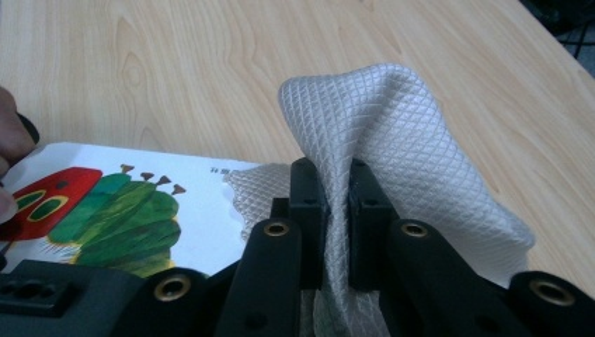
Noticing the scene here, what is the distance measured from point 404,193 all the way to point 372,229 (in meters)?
0.047

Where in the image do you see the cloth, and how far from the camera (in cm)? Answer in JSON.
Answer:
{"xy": [393, 118], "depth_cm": 11.6}

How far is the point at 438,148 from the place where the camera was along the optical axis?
113 millimetres

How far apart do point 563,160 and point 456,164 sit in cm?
26.4

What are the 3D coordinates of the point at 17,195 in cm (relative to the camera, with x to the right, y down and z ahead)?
(-11.0, 1.1, 11.9)

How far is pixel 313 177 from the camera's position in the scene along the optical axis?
0.307ft

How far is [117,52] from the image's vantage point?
31.2cm

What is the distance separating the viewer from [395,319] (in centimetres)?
6.9

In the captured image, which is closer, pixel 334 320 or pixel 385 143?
pixel 334 320

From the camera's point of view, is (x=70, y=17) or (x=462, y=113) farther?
(x=70, y=17)

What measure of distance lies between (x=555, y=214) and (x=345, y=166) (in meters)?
0.274

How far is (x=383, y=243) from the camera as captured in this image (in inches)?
3.00

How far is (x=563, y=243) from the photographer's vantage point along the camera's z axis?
0.253 m

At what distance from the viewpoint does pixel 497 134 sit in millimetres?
297

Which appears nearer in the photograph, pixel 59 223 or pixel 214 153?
pixel 59 223

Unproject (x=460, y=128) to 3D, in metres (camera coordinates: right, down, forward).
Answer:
(0.161, -0.039, 0.297)

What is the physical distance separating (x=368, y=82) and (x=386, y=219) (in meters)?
0.053

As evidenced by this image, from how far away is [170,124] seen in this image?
27.9cm
